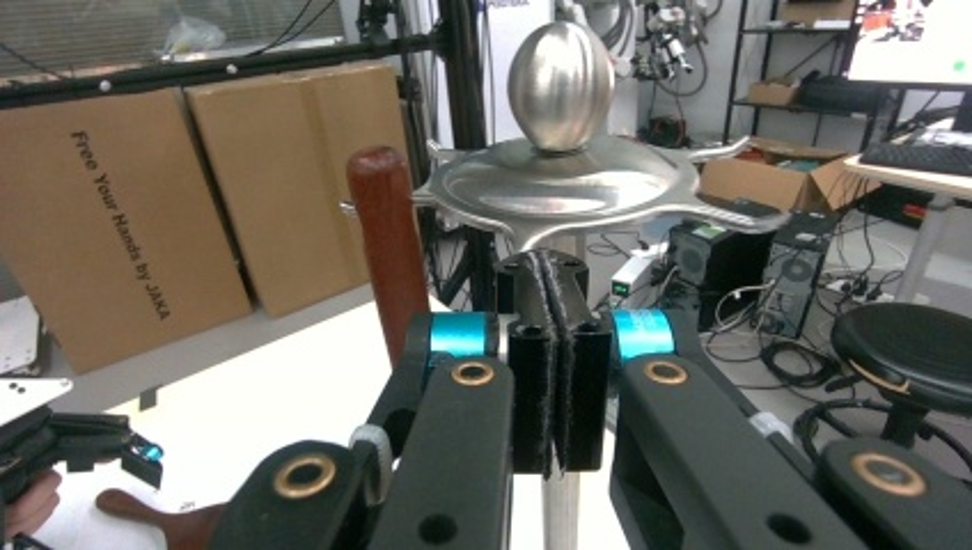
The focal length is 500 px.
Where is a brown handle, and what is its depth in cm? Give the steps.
Location: (379, 184)
Endpoints: (368, 259), (420, 249)
Apparent size = √((420 − 368)² + (259 − 249)²) = 53 px
Physical size ≈ 1.6 cm
Depth = focal length × physical size / apparent size = 500 × 1.6 / 53 = 15.1 cm
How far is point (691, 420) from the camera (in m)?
0.061
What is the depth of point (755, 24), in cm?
274.3
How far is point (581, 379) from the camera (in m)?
0.084
